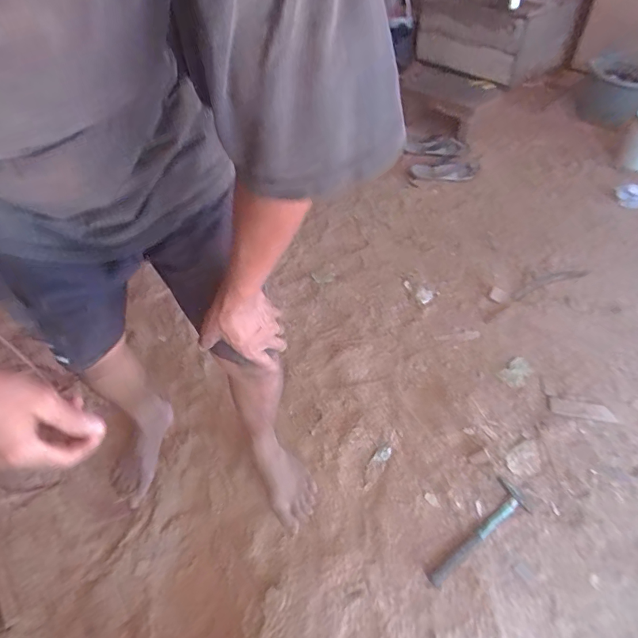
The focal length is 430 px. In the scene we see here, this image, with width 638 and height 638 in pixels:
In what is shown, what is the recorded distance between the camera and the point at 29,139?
0.357 meters

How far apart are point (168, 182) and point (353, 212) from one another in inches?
39.16

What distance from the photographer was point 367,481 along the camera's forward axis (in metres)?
0.931

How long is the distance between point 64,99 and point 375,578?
87.4 cm

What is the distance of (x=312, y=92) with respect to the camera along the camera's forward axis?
0.903ft

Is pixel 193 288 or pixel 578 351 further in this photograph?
pixel 578 351

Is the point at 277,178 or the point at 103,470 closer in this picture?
the point at 277,178

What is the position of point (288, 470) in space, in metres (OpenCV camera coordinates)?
(-0.068, 0.335, 0.959)

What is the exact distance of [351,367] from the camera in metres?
1.100

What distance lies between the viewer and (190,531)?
938 millimetres

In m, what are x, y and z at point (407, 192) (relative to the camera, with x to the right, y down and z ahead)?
(0.309, -0.440, 1.502)

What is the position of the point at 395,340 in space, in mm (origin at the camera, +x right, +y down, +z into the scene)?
(205, 58, 1155)

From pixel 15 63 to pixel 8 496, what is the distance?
38.31 inches

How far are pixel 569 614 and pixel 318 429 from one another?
1.872ft

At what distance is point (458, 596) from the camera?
79.1 cm

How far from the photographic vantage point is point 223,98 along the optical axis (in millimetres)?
283

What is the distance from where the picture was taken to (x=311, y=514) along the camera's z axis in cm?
90.6

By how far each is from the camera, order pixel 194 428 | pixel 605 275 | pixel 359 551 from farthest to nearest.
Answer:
pixel 605 275
pixel 194 428
pixel 359 551

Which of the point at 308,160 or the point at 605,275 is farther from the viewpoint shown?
the point at 605,275

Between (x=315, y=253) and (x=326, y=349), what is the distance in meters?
0.368

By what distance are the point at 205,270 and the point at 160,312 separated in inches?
29.64

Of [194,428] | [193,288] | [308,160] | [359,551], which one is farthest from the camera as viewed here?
[194,428]

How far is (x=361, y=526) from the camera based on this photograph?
880 mm
